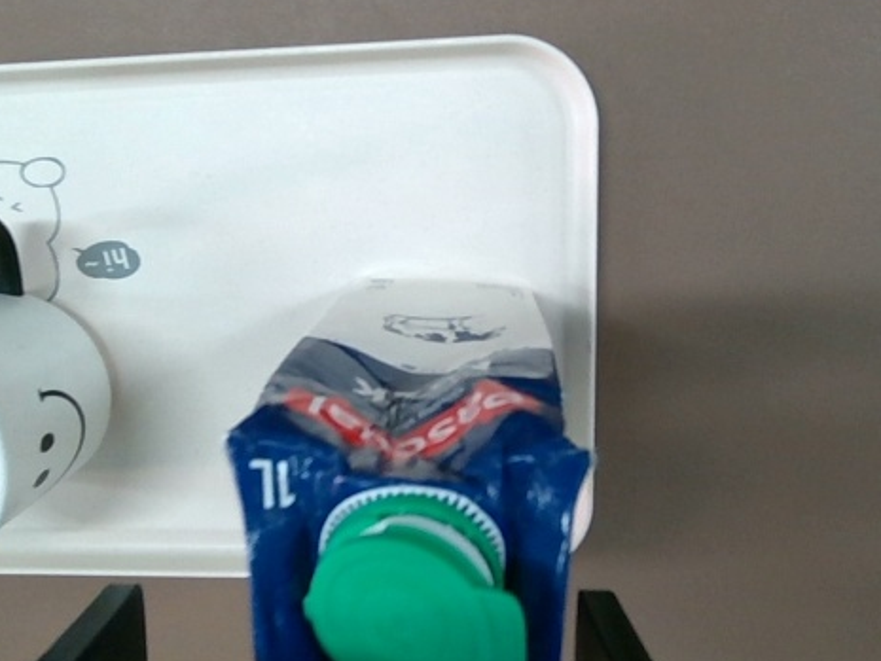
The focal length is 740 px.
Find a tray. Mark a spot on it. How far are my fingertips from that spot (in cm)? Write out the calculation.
Where the fingertips would meet: pixel (367, 608), depth: about 16.4 cm
Tray: pixel (190, 201), depth: about 30.5 cm
Ahead = object depth - fingertip depth = 30.5 - 16.4 = 14.1 cm
Right of the fingertips: about -8.3 cm
Down from the fingertips: about -11.8 cm
Straight-line distance = sqrt(ahead^2 + right^2 + down^2) = sqrt(14.1^2 + (-8.3)^2 + (-11.8)^2) = 20.2 cm
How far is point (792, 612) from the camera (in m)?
0.322
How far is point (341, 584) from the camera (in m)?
0.114
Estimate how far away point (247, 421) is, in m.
0.126
